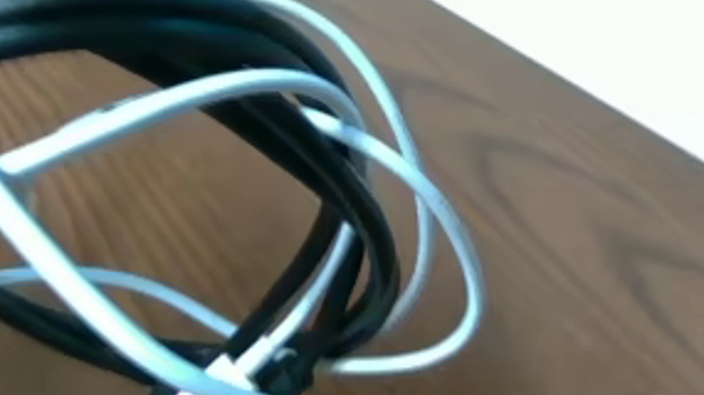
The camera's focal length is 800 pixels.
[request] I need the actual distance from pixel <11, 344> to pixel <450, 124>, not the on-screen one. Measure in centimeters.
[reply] Just about 28.7 cm.
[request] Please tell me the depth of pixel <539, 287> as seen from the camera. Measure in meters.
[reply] Depth: 0.410 m.
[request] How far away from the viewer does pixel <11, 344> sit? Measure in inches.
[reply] Close to 14.9 in.
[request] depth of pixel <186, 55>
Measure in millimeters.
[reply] 116 mm from the camera.
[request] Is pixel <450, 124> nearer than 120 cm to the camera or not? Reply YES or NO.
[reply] YES
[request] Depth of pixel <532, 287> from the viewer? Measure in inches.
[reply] Roughly 16.1 in.
